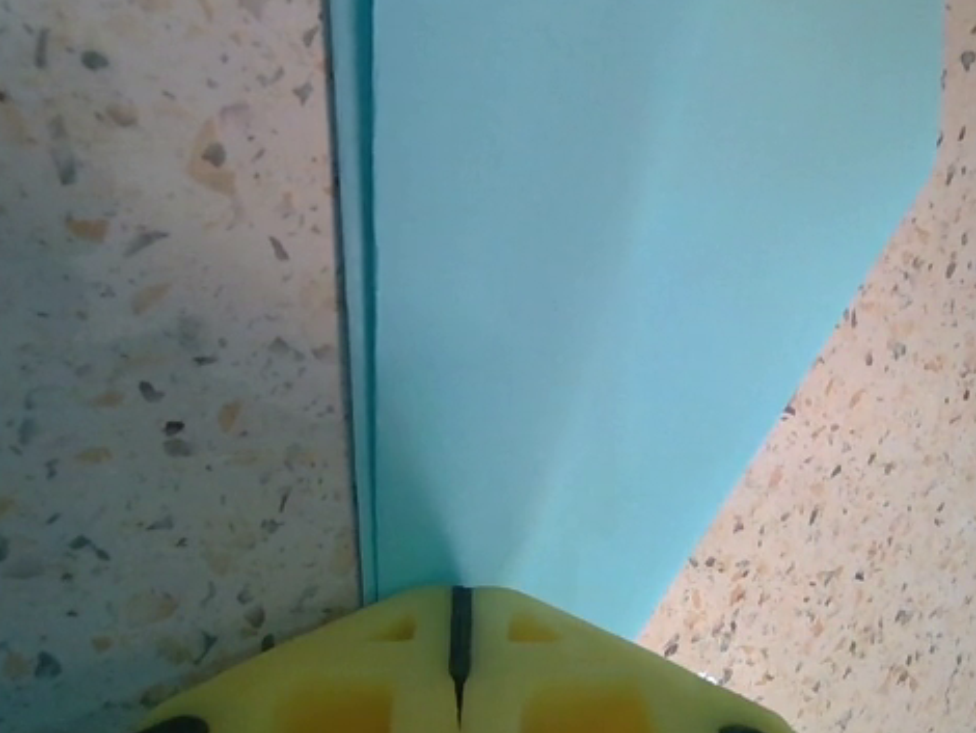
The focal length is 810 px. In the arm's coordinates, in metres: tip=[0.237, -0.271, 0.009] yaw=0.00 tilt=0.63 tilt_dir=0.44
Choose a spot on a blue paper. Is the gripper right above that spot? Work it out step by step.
Blue paper: at (651, 75)
Going straight down, the gripper lands at: (450, 622)
Gap right in the picture ~ 0.026 m
Gap up in the picture ~ 0.063 m
Picture right, in the arm's axes = (cos(yaw), sin(yaw)) = (cos(0.00), sin(0.00)) = (1.000, 0.000)
Picture up, in the arm's axes = (-sin(yaw), cos(yaw)) = (0.000, 1.000)
Move = gap right * picture right + gap up * picture up = 0.026 * (1.000, 0.000) + 0.063 * (0.000, 1.000) = (0.026, 0.063) m
New position = tip + move = (0.237, -0.271) + (0.026, 0.063) = (0.263, -0.208) m
Distance to move = sqrt(0.026**2 + 0.063**2) = 0.068 m
Lined up (within 0.02 m)? 0.068 >= 0.02, so no
